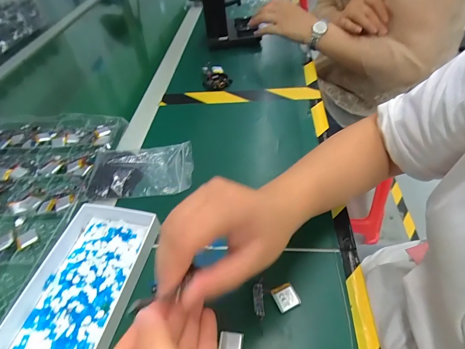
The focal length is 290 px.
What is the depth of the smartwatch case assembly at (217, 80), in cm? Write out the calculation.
Endpoints: (203, 81), (232, 82)
Physical size ≈ 5.8 cm
Size in the image = √((232 − 203)² + (82 − 81)²) = 29 px
Distance from the camera = focal length × physical size ÷ size in the image = 290 × 5.8 ÷ 29 = 58.0 cm
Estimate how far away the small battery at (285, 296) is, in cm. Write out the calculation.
Endpoints: (280, 285), (292, 308)
Physical size ≈ 2.6 cm
Size in the image = √((292 − 280)² + (308 − 285)²) = 26 px
Distance from the camera = focal length × physical size ÷ size in the image = 290 × 2.6 ÷ 26 = 29.0 cm
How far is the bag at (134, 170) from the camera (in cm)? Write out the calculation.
Endpoints: (89, 181), (193, 168)
Physical size ≈ 15.1 cm
Size in the image = √((193 − 89)² + (181 − 168)²) = 105 px
Distance from the camera = focal length × physical size ÷ size in the image = 290 × 15.1 ÷ 105 = 41.7 cm
